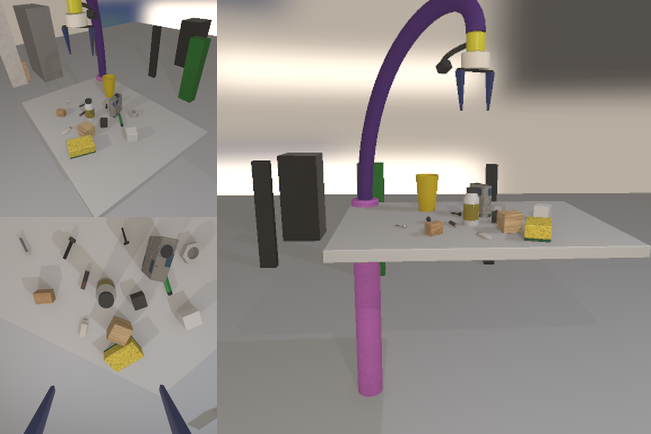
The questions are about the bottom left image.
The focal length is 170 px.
What distance is the battery from the robot's fingertips? Tell me briefly.
It's 29.7 centimetres.
Distance from the end of the fingers to the cube @ (x=138, y=300), please. Tell me briefly.
Around 28.3 centimetres, I'd say.
What lateral offset separates the box @ (x=155, y=259) from the gripper's fingertips? Tell me briefly.
Roughly 8.6 centimetres right for the box @ (x=155, y=259).
For the fingers to point straight at the bolt @ (x=125, y=238), how much horizontal and vertical travel is needed? Tell me briefly.
Shift it 3.8 centimetres right and 11.2 centimetres up.
left or right of the jaws: the block @ (x=119, y=331)
Tell me briefly.
I'm going with right.
Would the gripper still be short of the box @ (x=155, y=259) after advancing 48 centimetres in the direction it points? (yes/no)
no
How far away does the bolt @ (x=125, y=238) sit from the point where this was shot? Tell me briefly.
About 35.6 centimetres from the camera.
